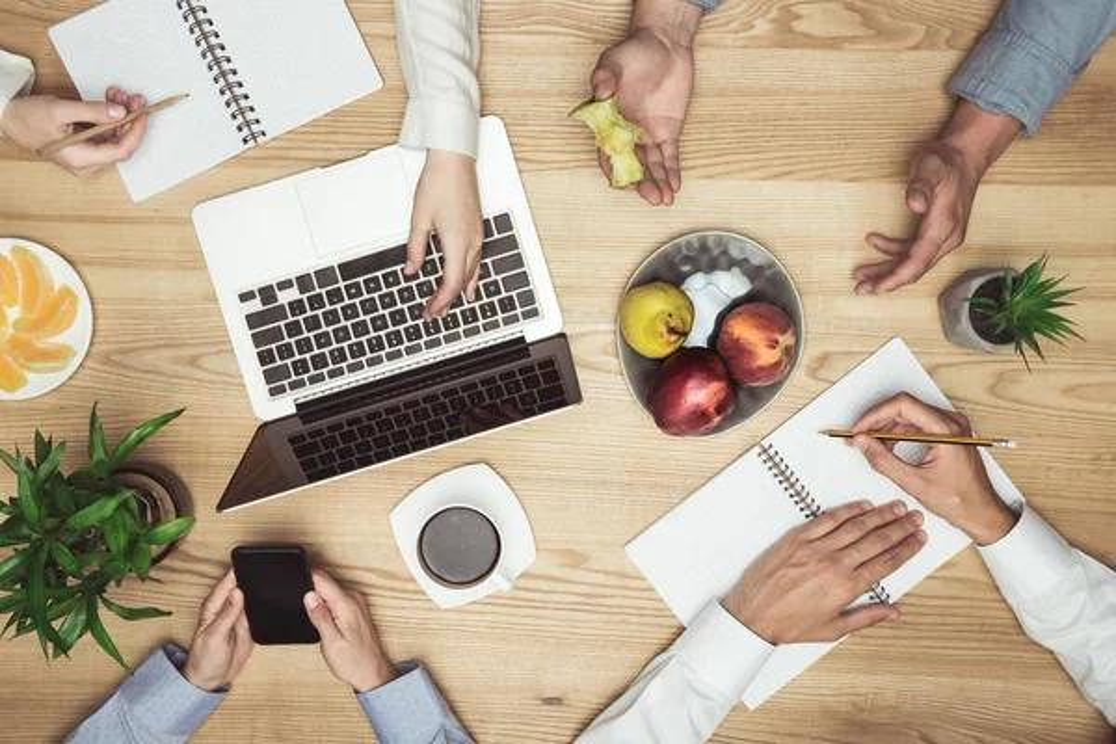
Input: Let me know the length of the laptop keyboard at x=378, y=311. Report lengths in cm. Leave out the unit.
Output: 27.4
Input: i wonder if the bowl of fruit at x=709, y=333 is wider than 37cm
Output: no
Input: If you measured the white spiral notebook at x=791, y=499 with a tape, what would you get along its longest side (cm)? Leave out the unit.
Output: 34.3
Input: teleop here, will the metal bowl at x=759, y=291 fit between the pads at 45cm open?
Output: yes
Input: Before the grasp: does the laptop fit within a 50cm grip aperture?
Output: yes
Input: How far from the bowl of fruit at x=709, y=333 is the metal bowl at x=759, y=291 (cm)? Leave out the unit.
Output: 6.4
